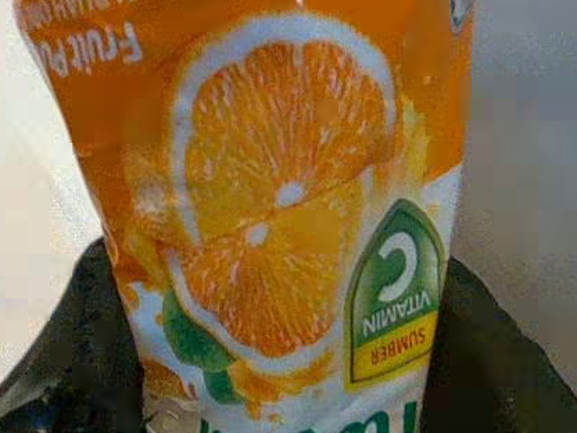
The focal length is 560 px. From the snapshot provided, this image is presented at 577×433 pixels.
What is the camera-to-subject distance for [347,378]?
63 millimetres

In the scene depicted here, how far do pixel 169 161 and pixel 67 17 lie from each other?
0.059ft

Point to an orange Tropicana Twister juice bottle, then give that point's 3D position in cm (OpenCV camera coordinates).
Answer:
(271, 247), at (-0.2, 0.3, 5.9)

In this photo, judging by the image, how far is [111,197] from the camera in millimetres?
60

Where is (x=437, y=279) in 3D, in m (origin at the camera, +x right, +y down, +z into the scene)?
(0.017, 0.007, 0.067)

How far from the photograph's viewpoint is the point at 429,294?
0.066 m

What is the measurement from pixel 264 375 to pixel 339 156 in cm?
2.5

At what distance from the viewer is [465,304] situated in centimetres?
6.9

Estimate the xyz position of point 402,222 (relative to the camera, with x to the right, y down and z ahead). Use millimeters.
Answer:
(12, 1, 63)

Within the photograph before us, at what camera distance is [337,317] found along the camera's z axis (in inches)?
2.42

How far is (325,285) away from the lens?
0.198ft

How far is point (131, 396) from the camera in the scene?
0.062 meters

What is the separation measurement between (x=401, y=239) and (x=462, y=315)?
13 mm

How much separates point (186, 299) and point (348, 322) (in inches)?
0.70

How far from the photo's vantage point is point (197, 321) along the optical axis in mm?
61
